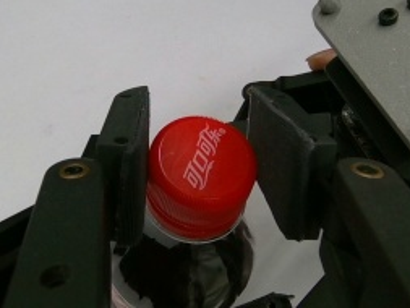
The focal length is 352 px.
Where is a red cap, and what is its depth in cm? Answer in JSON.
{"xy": [200, 172], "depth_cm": 8.7}
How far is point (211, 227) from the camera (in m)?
0.088
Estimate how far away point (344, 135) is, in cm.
13.9
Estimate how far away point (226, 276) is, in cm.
13.1
